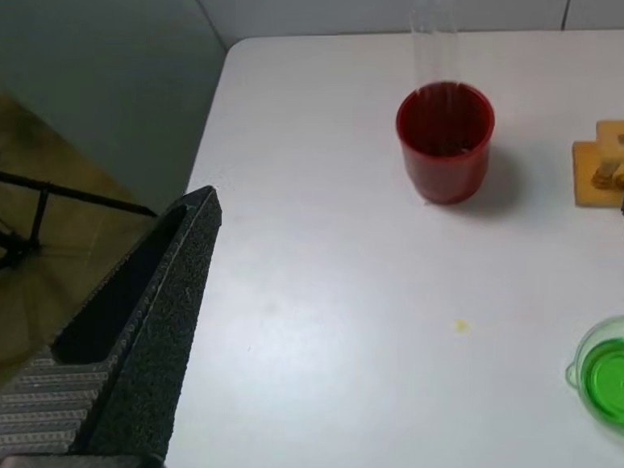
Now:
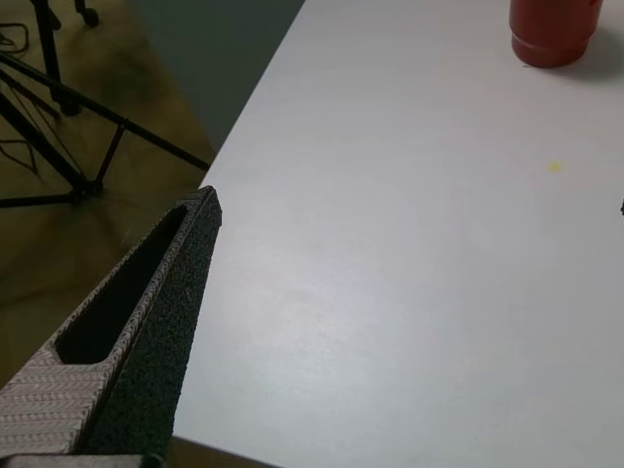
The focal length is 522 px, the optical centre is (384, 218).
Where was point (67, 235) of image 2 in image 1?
[12, 300]
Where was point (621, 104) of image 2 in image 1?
[519, 244]
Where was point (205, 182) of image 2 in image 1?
hidden
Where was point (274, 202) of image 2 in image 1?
[206, 395]
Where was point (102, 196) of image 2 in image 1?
[41, 253]
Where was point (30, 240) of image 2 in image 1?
out of view
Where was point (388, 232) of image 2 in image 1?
[317, 418]
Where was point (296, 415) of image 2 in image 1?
out of view
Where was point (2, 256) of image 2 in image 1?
out of view
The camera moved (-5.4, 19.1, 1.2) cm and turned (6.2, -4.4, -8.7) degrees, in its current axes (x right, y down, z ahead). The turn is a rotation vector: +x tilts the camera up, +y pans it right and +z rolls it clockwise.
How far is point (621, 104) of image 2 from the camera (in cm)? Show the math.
Same point in image 1: (519, 244)
Lens distortion: small
With the camera's turn undone = (519, 244) rotated by (-6.2, 4.4, 8.7) degrees = (555, 326)
Disparity in y = 326 − 104 = 222 px
Pixels from centre = 326 − 218 = 108 px
Depth = (focal length × move down − pixels from centre × move ahead) ÷ disparity = (522 × 19.1 − 108 × 1.2) ÷ 222 = (9970.2 − 129.6) ÷ 222 = 9840.6 ÷ 222 = 44.3 cm
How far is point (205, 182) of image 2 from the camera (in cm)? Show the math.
Same point in image 1: hidden, so can't triangulate
Depth by eye ≈ 44.8 cm
